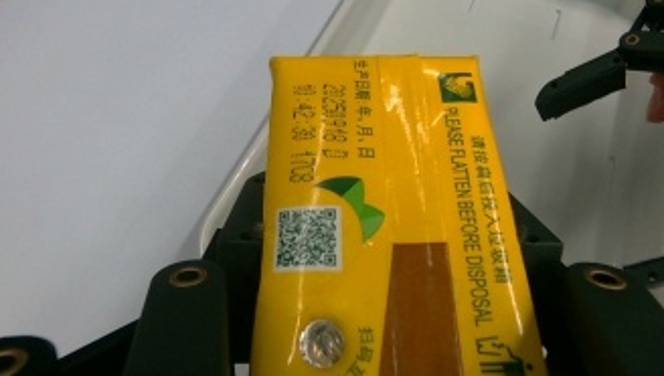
Operator: Depth to pixel <618, 25>, please.
Robot: Roughly 324 mm
Operator: Is the distance from the camera to pixel <628, 25> greater than the distance to pixel <29, 215>?
Robot: Yes
Operator: What's the distance from my viewpoint to pixel <150, 174>?
Robot: Roughly 259 mm
Operator: Guess how far pixel <88, 229> is from the lens.
Robot: Roughly 240 mm
Operator: Guess how far pixel <138, 15> is from the lens.
Robot: Roughly 318 mm
